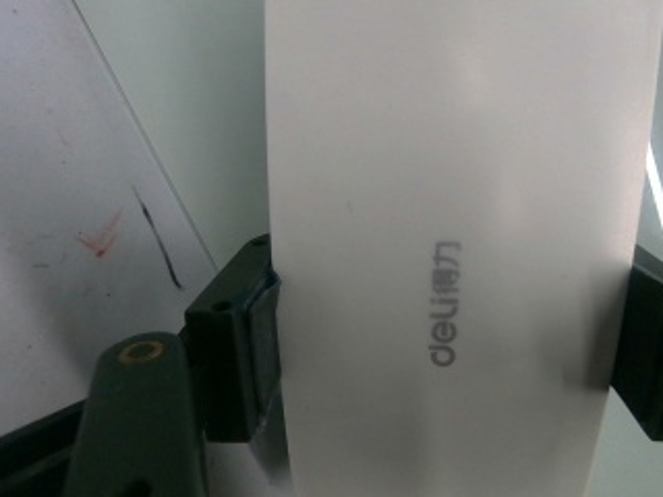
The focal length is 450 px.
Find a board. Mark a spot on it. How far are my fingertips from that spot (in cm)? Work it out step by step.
Where the fingertips would meet: at (434, 274), depth ≈ 11.2 cm
Board: at (458, 110), depth ≈ 7.5 cm
Forward = object depth - fingertip depth = 7.5 - 11.2 = -3.7 cm
Right of the fingertips ≈ 0.1 cm
Down from the fingertips ≈ -2.9 cm
Straight-line distance = √(forward² + right² + down²) = √((-3.7)² + 0.1² + (-2.9)²) = 4.7 cm
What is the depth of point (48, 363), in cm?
8.7
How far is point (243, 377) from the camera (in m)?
0.071
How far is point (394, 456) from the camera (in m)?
0.091
